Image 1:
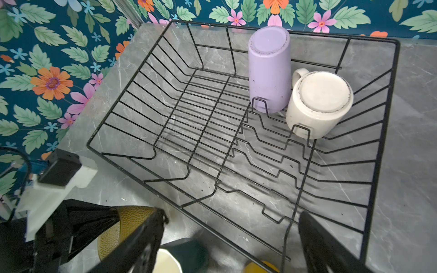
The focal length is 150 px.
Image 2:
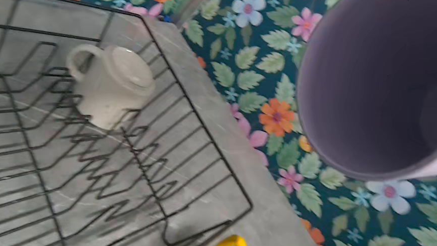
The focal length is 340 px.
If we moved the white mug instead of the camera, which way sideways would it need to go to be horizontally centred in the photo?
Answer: right
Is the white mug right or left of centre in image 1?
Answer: right
